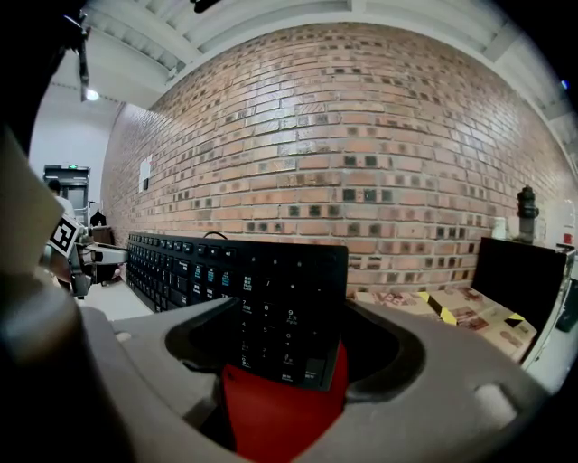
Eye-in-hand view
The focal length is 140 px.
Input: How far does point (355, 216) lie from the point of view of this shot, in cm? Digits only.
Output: 46
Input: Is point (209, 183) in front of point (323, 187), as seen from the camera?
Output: Nope
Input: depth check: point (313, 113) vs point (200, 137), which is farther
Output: point (200, 137)
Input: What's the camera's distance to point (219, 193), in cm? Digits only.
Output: 60
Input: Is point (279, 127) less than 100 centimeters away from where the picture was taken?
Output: Yep
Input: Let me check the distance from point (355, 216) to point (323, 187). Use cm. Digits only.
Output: 15
